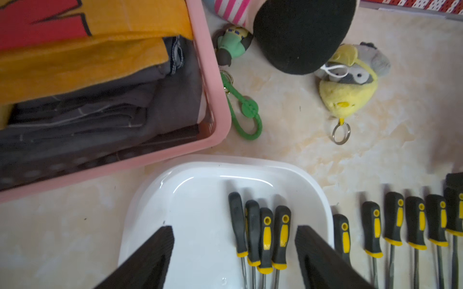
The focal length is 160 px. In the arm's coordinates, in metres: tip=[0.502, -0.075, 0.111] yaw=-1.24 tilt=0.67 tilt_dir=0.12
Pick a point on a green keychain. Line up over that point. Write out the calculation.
Green keychain: pixel (246, 110)
Spot straight below the gripper: (220, 205)
Error right in the picture ≈ 0.030 m
Error up in the picture ≈ 0.106 m
Picture right, in the arm's axes = (cos(yaw), sin(yaw)) = (cos(-1.24), sin(-1.24)) = (0.325, -0.946)
Picture up, in the arm's axes = (-sin(yaw), cos(yaw)) = (0.946, 0.325)
Move = error right × picture right + error up × picture up = 0.030 × (0.325, -0.946) + 0.106 × (0.946, 0.325) = (0.110, 0.006) m
Target = tip + move = (0.502, -0.075) + (0.110, 0.006) = (0.612, -0.069) m
Length of the move = √(0.110² + 0.006²) = 0.110 m
Lined up to begin with (within 0.02 m)? 0.110 ≥ 0.02, so no
